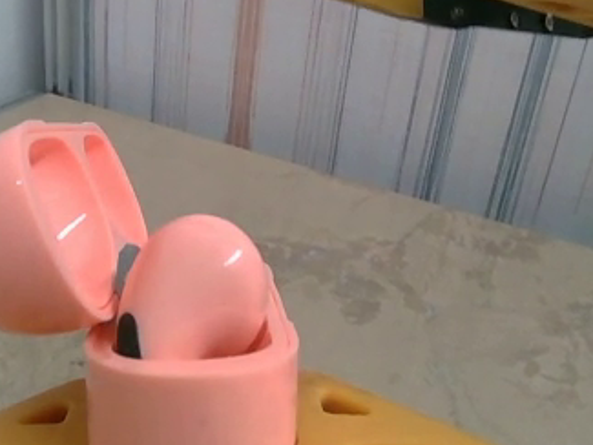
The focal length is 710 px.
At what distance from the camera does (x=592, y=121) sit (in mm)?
697

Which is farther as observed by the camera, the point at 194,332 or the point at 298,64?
the point at 298,64

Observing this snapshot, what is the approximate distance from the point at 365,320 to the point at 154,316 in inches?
18.73

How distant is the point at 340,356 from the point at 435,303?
0.343 feet

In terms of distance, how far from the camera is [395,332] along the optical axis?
0.529 meters

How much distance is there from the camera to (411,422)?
7.9 centimetres

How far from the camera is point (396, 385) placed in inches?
18.95

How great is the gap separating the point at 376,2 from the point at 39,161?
7.03 inches

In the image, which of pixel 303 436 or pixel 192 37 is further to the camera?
pixel 192 37

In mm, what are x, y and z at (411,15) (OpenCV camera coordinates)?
(38, -69, 238)

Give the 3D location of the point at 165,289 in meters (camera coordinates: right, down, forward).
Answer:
(-0.013, 0.006, 0.069)

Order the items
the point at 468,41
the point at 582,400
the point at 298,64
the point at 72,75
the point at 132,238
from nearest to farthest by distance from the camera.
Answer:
the point at 132,238
the point at 582,400
the point at 468,41
the point at 298,64
the point at 72,75

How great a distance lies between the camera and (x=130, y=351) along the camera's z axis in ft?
0.222

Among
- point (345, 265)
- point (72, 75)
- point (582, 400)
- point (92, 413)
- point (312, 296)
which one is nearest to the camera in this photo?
point (92, 413)

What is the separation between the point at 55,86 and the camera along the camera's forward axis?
89.9cm

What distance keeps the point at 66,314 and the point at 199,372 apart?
0.045ft

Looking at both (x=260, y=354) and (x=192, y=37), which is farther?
(x=192, y=37)

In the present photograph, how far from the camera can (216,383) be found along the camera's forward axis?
0.062 metres

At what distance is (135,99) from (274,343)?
849 mm

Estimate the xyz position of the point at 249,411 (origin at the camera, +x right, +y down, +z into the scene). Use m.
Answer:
(-0.004, 0.016, 0.064)

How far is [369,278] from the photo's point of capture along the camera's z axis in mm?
585

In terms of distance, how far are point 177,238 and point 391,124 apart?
2.337 feet

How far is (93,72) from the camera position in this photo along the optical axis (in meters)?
0.885
